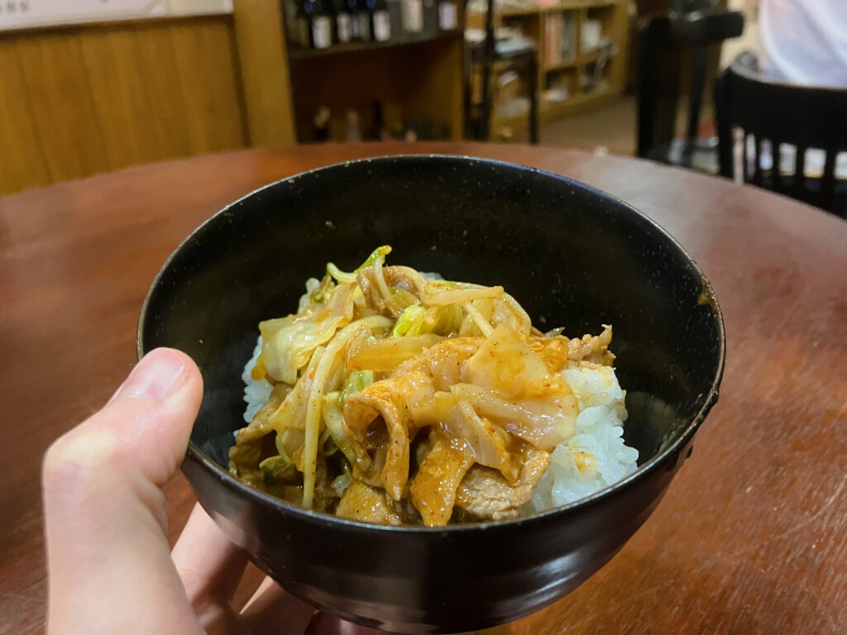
width of the pork kimchi stir fry in scene: 8.5 centimetres
max-extent winner the cabbage piece seen at (524, 414) vs the bowl rim: the bowl rim
the white rice seen at (567, 453) actual length: 9.6 centimetres
